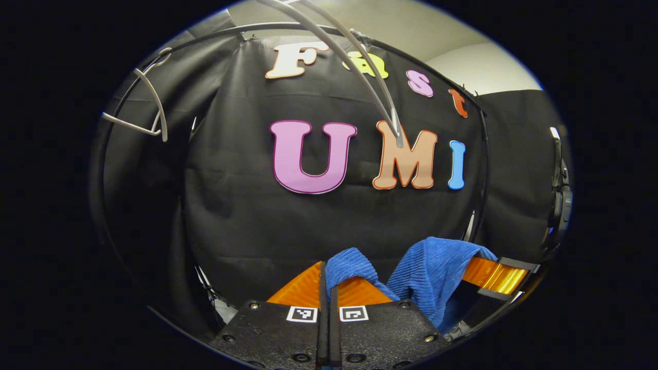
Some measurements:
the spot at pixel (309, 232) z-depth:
21.9 inches.
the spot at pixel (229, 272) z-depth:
18.2 inches.
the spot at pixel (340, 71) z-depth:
20.6 inches.
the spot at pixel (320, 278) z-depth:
4.2 inches.
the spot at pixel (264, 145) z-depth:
20.3 inches.
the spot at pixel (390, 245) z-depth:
23.8 inches.
